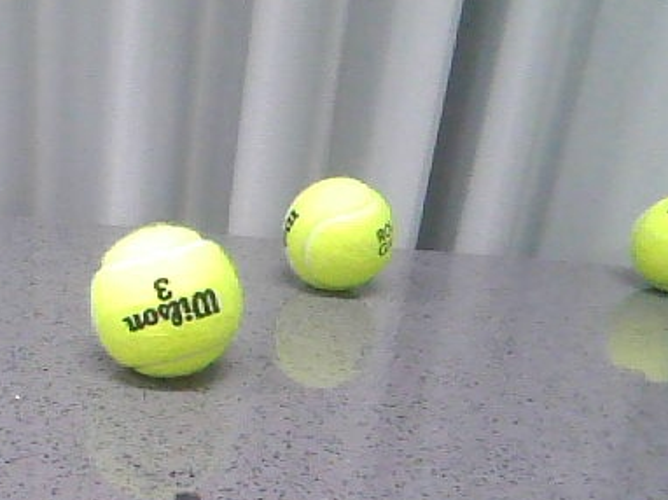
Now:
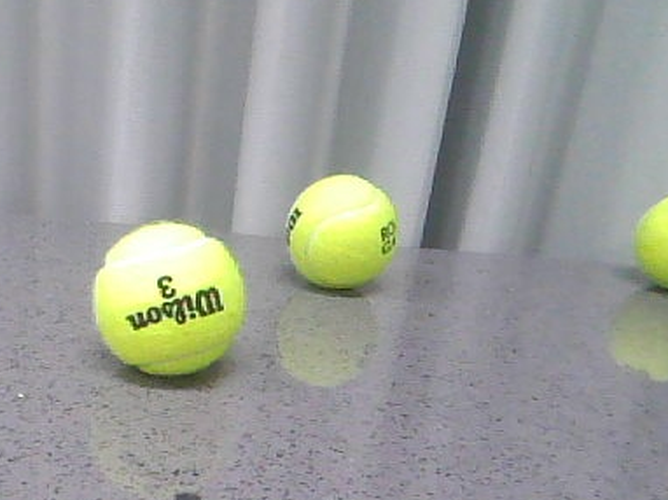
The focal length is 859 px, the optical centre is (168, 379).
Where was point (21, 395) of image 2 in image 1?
[19, 397]
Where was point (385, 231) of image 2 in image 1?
[381, 233]
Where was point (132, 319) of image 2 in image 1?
[129, 320]
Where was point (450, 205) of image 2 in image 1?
[446, 207]
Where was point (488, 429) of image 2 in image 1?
[484, 430]
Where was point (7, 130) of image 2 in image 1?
[5, 132]
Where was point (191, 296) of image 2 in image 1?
[188, 298]
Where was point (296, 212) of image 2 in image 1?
[293, 214]
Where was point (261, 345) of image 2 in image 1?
[258, 346]
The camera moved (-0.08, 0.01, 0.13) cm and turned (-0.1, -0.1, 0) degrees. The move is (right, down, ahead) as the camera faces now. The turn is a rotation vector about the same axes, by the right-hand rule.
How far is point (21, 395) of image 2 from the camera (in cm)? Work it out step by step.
Match in image 1: (19, 397)
Lens distortion: small
Without the rotation = (19, 397) rotated by (0.1, 0.1, 0) degrees = (21, 395)
Parallax in x = 21 - 21 = 0 px, too small to triangulate
Depth by eye ≈ 35.7 cm
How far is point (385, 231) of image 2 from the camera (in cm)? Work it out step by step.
Match in image 1: (381, 233)
Lens distortion: small
Without the rotation = (381, 233) rotated by (0.1, 0.1, 0) degrees = (383, 231)
Parallax in x = 383 - 385 = -2 px, too small to triangulate
Depth by eye ≈ 49.6 cm
